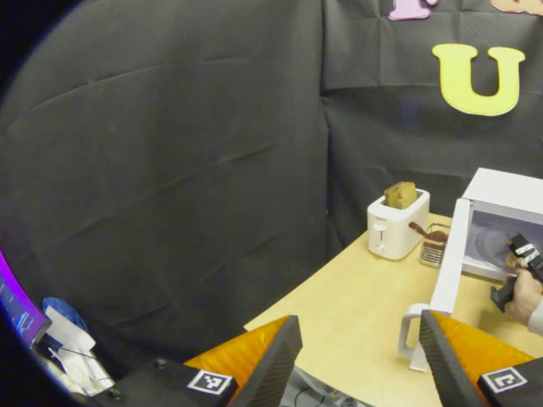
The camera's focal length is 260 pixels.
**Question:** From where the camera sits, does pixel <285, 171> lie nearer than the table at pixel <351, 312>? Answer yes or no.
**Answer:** No.

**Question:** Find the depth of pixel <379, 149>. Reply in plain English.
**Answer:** The camera is separated from pixel <379, 149> by 98 cm.

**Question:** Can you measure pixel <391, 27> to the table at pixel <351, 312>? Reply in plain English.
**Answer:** Measured point to point, pixel <391, 27> and the table at pixel <351, 312> are 120 cm apart.

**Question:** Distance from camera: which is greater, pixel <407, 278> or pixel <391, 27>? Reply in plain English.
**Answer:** Comparing how far pixel <407, 278> and pixel <391, 27> are from the camera, the farther is pixel <391, 27>.

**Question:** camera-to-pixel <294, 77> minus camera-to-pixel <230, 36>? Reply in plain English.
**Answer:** Taking pixel <230, 36> as the reference, pixel <294, 77> is farther away by 19 cm.

